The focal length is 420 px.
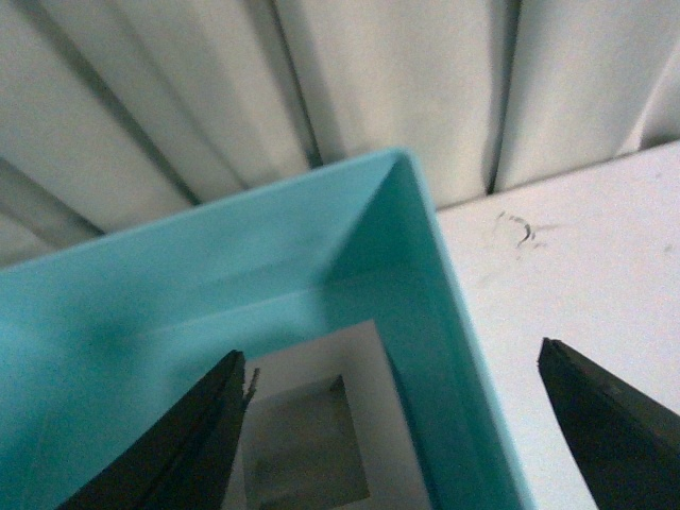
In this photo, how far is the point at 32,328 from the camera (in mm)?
315

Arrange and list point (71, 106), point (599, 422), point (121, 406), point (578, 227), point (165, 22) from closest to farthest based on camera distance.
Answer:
point (599, 422)
point (165, 22)
point (71, 106)
point (578, 227)
point (121, 406)

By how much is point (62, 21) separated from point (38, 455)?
0.958 feet

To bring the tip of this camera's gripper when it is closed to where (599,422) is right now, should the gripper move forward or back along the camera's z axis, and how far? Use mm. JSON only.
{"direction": "back", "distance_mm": 21}

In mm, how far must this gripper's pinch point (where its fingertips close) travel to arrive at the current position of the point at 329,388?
98

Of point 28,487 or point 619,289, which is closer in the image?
point 619,289

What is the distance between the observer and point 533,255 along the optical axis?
285 mm

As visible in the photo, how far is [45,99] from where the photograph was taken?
19.9 cm

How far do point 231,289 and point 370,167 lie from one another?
13.9cm

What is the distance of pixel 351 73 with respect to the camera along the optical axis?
0.679 ft

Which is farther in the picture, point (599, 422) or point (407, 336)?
point (407, 336)

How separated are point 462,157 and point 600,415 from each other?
22.7cm

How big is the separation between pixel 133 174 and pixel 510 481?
24.2 cm

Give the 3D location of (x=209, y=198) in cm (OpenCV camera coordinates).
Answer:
(-8.3, -3.9, 26.7)

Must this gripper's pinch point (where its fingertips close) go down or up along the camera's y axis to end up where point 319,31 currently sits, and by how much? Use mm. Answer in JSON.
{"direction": "up", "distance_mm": 123}

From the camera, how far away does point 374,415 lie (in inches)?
6.94

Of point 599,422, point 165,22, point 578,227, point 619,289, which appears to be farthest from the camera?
point 578,227

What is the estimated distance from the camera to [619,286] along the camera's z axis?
26.0cm

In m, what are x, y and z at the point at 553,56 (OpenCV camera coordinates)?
(0.109, -0.104, 0.215)

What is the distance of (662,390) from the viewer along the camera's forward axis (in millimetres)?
225

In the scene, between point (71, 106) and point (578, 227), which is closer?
point (71, 106)

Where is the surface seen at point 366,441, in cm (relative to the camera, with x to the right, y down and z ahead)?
(1.0, 7.4, 17.2)

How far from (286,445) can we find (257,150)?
0.15 meters

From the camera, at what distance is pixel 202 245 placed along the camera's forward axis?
0.871ft

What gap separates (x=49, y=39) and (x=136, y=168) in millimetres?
75

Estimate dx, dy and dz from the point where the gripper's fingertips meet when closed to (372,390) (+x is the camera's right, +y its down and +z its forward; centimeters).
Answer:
(0.6, 3.4, 8.2)

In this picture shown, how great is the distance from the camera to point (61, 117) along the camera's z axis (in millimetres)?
207
